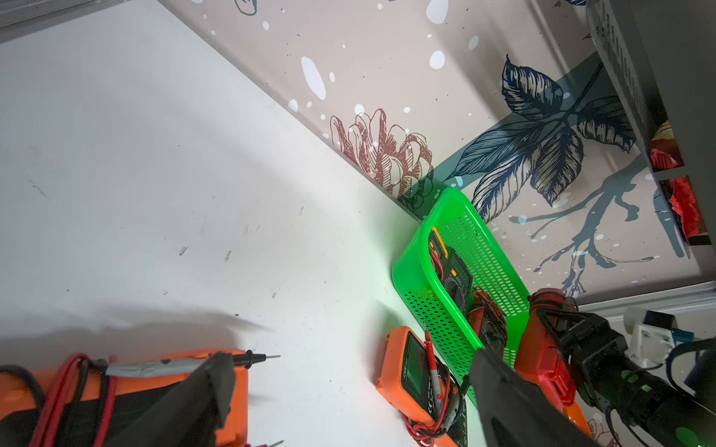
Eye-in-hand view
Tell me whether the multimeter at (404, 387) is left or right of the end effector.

That's right.

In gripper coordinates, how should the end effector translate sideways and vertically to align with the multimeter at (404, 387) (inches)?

Go 2.2 in right and 7.8 in down.

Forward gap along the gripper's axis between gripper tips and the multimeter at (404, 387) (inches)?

Still 4.3 in.

